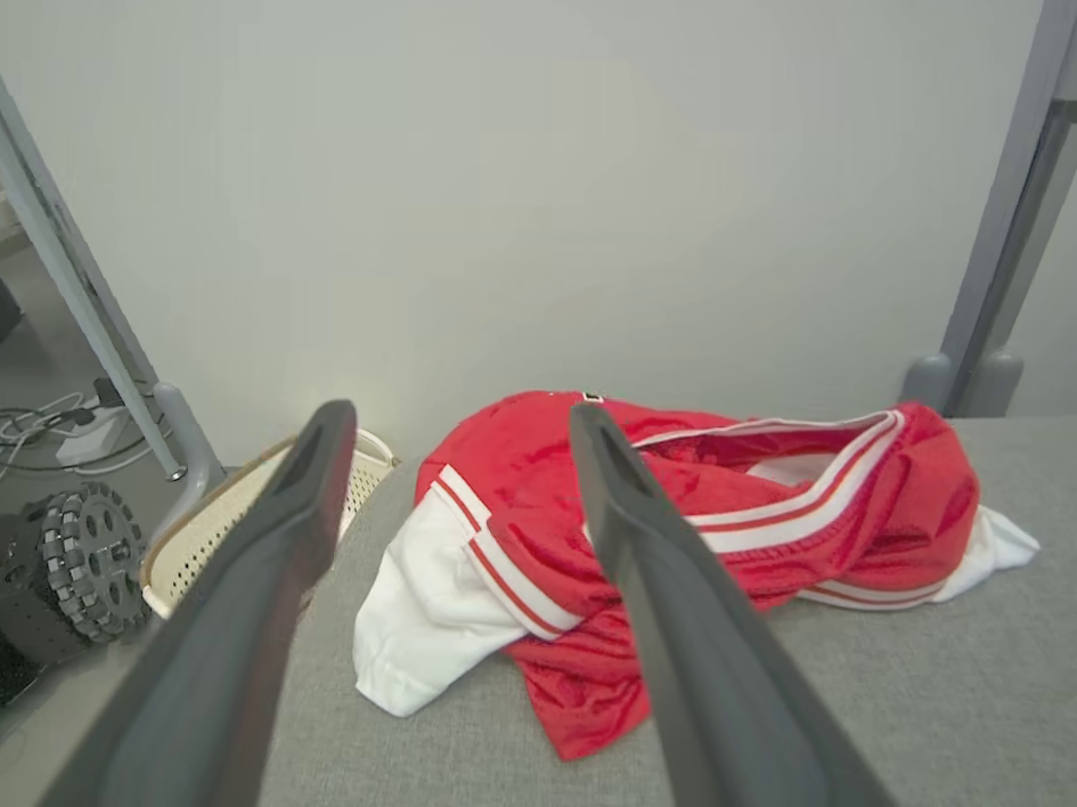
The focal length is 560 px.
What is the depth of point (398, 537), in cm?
30.2
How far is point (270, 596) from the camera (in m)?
0.07
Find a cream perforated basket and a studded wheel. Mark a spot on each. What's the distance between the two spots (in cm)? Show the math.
Cream perforated basket: pixel (184, 548), depth ≈ 69.3 cm
Studded wheel: pixel (92, 537), depth ≈ 68.3 cm
Difference in the image plane ≈ 11.3 cm
Depth difference = 69.3 − 68.3 = 1.0 cm
Distance = √(difference in the image plane² + depth difference²) = √(11.3² + 1.0²) = 11.3 cm
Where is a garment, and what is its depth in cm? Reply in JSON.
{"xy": [837, 514], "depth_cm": 22.7}
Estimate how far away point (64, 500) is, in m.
0.68
